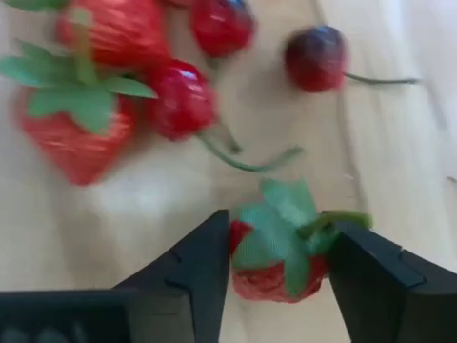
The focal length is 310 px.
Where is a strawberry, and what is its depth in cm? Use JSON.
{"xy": [74, 110], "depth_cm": 7.8}
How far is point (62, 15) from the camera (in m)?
0.09
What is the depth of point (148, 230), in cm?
11.0
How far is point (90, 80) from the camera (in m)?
0.09
